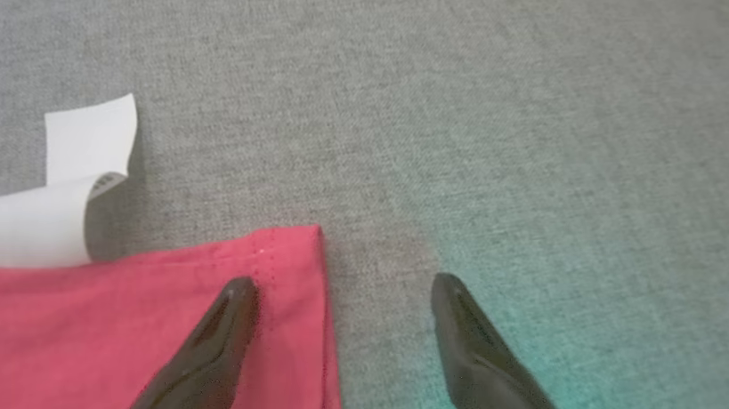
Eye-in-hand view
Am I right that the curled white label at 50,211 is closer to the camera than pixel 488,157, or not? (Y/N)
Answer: Y
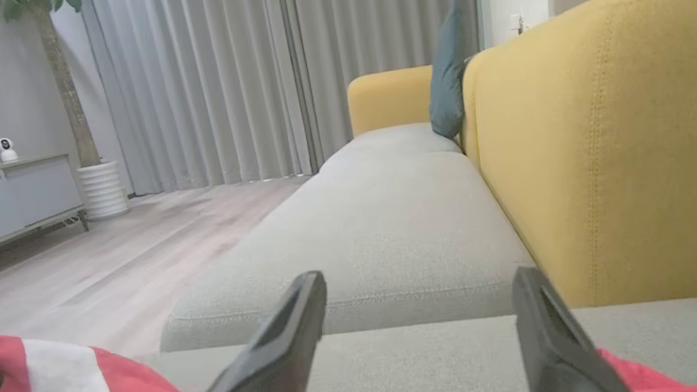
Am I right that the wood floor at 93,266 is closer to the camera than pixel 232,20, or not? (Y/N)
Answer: Y
